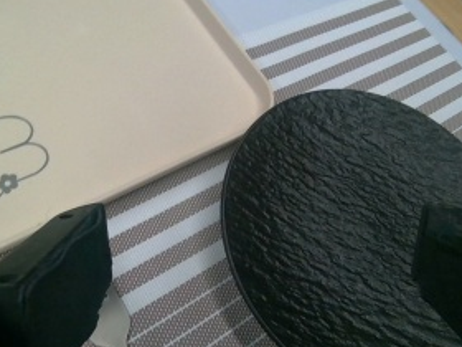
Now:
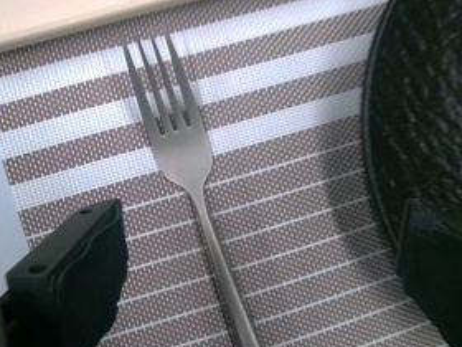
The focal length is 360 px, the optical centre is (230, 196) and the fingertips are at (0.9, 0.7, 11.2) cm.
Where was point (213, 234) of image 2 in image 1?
out of view
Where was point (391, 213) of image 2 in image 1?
[269, 320]
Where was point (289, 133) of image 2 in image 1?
[184, 281]
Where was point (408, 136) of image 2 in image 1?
[265, 261]
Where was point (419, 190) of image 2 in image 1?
[286, 297]
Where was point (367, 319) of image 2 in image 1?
out of view
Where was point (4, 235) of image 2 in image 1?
out of view
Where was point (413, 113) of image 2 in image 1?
[264, 245]
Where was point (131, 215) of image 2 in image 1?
out of view
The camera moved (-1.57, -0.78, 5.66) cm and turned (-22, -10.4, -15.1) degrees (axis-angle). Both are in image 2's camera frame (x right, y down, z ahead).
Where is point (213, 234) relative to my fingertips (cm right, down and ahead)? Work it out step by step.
Match in image 1: out of view, so can't triangulate
Depth ~ 15.8 cm
Right of the camera = (x - centre x) * depth / focal length = (213 - 230) * 15.8 / 360 = -0.7 cm
Down from the camera = (y - centre y) * depth / focal length = (234 - 196) * 15.8 / 360 = 1.7 cm
From the fingertips = (right, down, depth) - fingertips = (-0.7, 1.7, 15.8) - (0.9, 0.7, 11.2) = (-1.6, 1.0, 4.6) cm
Between the fingers? no
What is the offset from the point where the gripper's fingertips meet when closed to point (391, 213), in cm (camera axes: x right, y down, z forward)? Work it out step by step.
Match in image 1: (269, 320)
Lens distortion: small
Without the rotation = (269, 320) rotated by (22, 10.4, 15.1) degrees = (318, 194)
Disparity in x = 318 - 391 = -73 px
Pixels from centre = 318 - 230 = 88 px
Depth = (focal length * move right - pixels from centre * move ahead) / disparity = (360 * (-1.57) - 88 * 5.66) / (-73) = (-565.2 - 498.08) / (-73) = -1063.28 / (-73) = 14.6 cm
Right of the camera = (x - centre x) * depth / focal length = (391 - 230) * 14.6 / 360 = 6.5 cm
Down from the camera = (y - centre y) * depth / focal length = (213 - 196) * 14.6 / 360 = 0.7 cm
From the fingertips = (right, down, depth) - fingertips = (6.5, 0.7, 14.6) - (0.9, 0.7, 11.2) = (5.6, 0.0, 3.4) cm
Between the fingers? no
